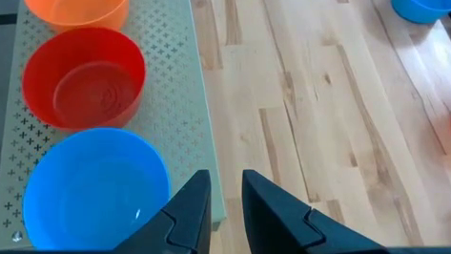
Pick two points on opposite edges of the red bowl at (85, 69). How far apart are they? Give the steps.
Physical size ≈ 11.7 cm
Edges: (21, 84), (145, 74)
Size in the image = √((145 − 21)² + (84 − 74)²) = 124 px
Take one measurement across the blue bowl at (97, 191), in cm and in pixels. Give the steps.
Physical size ≈ 11.6 cm
Edges: (26, 189), (170, 189)
Size in the image = 170 − 26 = 144 px
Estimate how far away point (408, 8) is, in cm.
55.9
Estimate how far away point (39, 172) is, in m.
0.259
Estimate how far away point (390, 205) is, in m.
0.441
